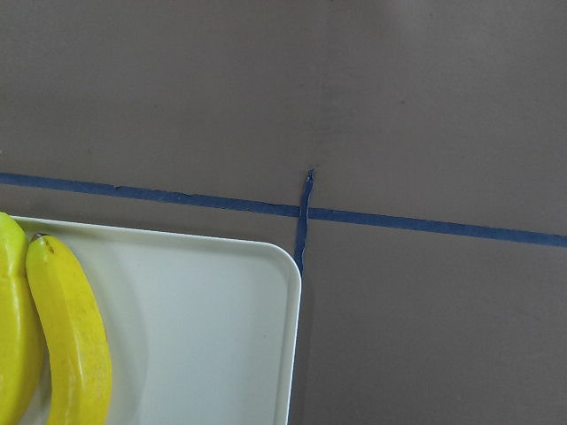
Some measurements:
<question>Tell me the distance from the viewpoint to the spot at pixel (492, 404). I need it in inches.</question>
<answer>13.1</answer>
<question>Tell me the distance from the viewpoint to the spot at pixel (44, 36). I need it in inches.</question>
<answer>15.2</answer>
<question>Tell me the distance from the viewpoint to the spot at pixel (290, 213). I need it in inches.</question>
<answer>14.1</answer>
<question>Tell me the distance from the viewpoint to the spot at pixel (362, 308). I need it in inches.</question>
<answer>13.6</answer>
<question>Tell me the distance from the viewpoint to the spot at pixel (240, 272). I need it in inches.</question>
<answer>13.6</answer>
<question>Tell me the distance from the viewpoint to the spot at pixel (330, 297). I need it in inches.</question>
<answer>13.6</answer>
